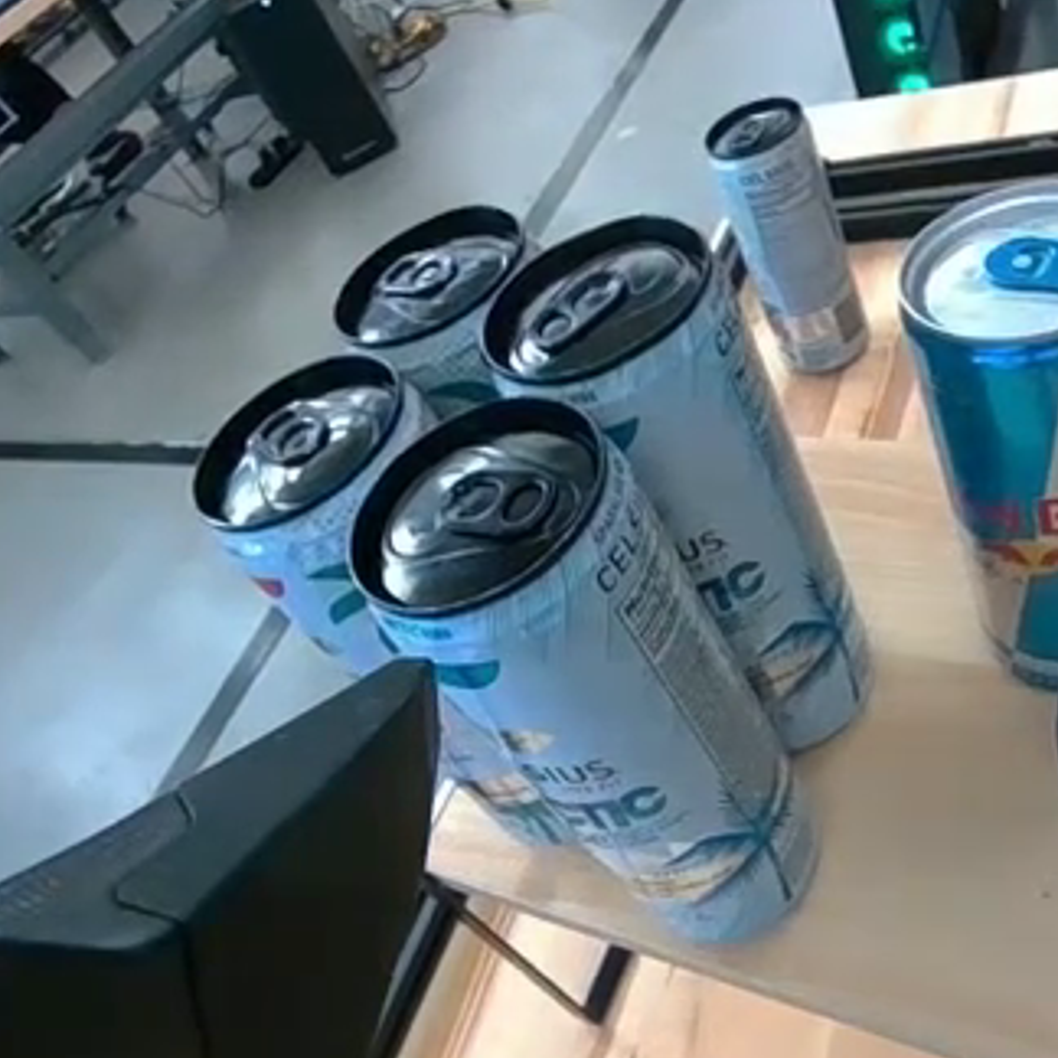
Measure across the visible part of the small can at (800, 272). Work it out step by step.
Actual size ≈ 16.1 cm
Opposite edges: (750, 106), (831, 372)
Size in pixels = √((831 − 750)² + (372 − 106)²) = 278 px
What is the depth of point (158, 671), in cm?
213.3
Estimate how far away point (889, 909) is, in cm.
28.1
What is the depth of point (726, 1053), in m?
0.412
